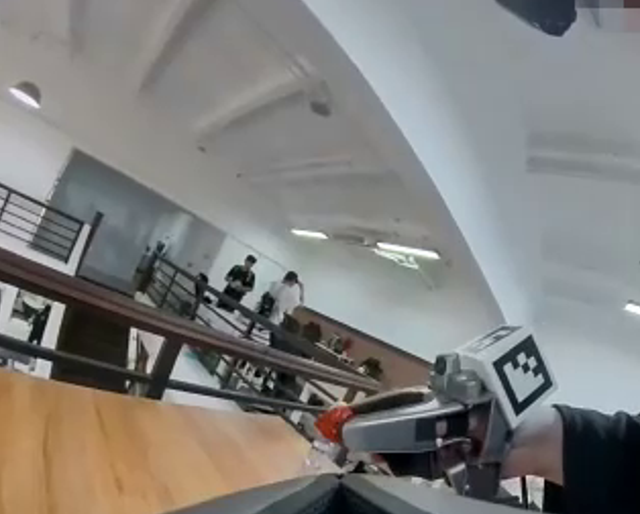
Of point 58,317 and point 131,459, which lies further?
point 58,317

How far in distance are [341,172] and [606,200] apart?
320.7 cm

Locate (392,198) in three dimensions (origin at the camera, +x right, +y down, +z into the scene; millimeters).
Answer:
(1015, -846, 4382)

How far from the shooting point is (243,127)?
4.67 m

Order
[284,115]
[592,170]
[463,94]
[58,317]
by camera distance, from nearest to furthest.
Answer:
1. [463,94]
2. [592,170]
3. [58,317]
4. [284,115]

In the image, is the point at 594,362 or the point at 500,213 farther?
the point at 594,362

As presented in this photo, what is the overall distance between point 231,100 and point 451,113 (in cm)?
367.2

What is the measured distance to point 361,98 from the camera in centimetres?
118.9

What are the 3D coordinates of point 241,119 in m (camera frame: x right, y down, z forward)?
(-1.137, -2.022, 4.455)

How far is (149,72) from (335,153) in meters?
3.14

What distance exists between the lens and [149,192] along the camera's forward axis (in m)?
5.37

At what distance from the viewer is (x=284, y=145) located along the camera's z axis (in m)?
4.68

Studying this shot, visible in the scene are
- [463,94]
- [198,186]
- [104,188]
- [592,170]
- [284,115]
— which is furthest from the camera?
[198,186]

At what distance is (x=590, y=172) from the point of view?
2042 mm

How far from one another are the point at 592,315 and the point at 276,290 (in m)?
4.24

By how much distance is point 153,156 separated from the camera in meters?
5.19

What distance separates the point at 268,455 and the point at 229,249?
588.4cm

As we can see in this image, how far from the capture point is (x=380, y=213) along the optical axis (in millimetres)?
4965

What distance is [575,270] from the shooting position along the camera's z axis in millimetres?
3079

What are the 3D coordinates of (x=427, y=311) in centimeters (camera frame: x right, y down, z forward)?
(179.9, 87.3, 493.0)

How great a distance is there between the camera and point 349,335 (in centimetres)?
574.9

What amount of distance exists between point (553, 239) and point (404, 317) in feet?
9.14
